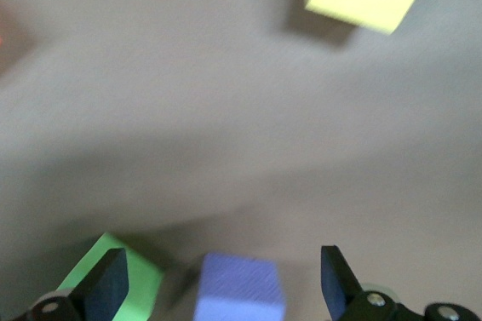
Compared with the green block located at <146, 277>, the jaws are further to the right in the image.
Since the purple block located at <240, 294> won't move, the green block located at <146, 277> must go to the right in the image to meet it.
